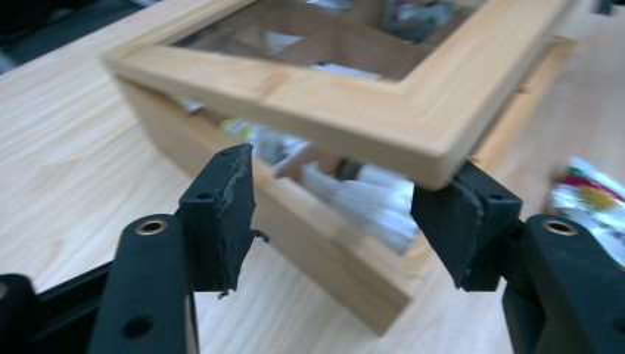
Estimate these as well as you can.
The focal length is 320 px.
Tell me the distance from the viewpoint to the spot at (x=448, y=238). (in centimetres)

approximately 8.6cm

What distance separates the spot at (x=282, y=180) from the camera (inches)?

approximately 6.1in

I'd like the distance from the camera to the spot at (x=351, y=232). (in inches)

approximately 5.4in

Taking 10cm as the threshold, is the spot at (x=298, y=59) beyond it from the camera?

yes

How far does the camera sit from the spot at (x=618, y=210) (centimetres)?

approximately 20.8cm

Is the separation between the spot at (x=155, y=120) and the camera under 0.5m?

yes

